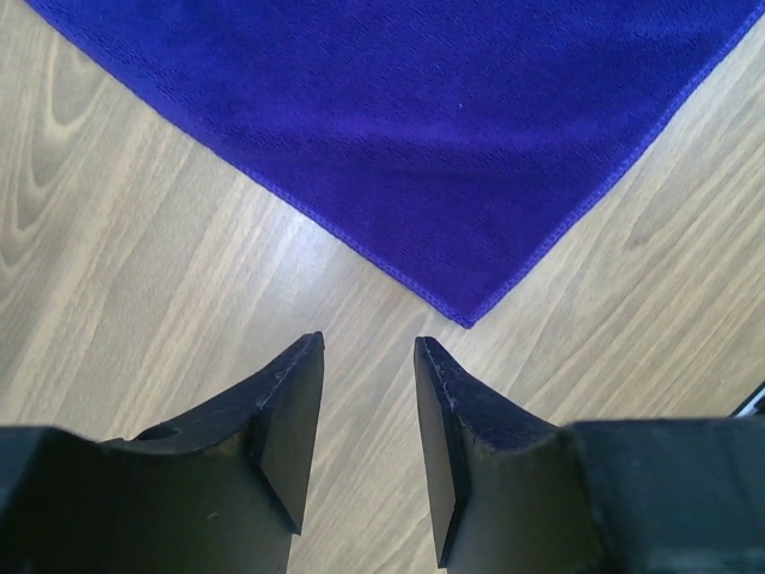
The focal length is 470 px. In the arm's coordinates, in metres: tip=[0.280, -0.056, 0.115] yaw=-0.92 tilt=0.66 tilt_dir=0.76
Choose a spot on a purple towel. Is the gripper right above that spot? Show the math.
Purple towel: at (447, 132)
Where the gripper would land: (392, 280)
Gap right in the picture ≈ 0.028 m
Gap up in the picture ≈ 0.074 m
Picture right, in the arm's axes = (cos(yaw), sin(yaw)) = (cos(-0.92), sin(-0.92)) = (0.606, -0.796)
Picture up, in the arm's axes = (-sin(yaw), cos(yaw)) = (0.796, 0.606)
Move = gap right × picture right + gap up × picture up = 0.028 × (0.606, -0.796) + 0.074 × (0.796, 0.606) = (0.076, 0.023) m
New position = tip + move = (0.280, -0.056) + (0.076, 0.023) = (0.356, -0.033) m
Length of the move = √(0.076² + 0.023²) = 0.079 m
Lined up (within 0.02 m)? 0.079 ≥ 0.02, so no
